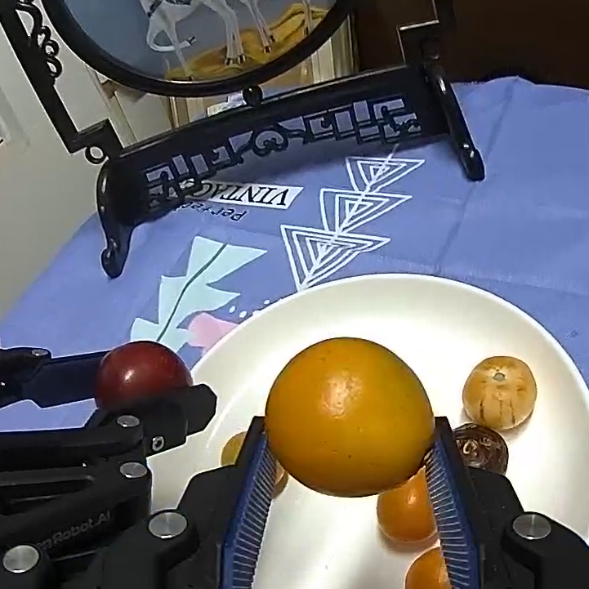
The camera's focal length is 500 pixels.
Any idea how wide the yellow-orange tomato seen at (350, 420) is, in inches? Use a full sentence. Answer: In reality, the yellow-orange tomato seen at (350, 420) is 1.4 in wide.
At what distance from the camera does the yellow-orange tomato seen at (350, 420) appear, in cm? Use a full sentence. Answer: The z-distance from the camera to the yellow-orange tomato seen at (350, 420) is 10.0 cm.
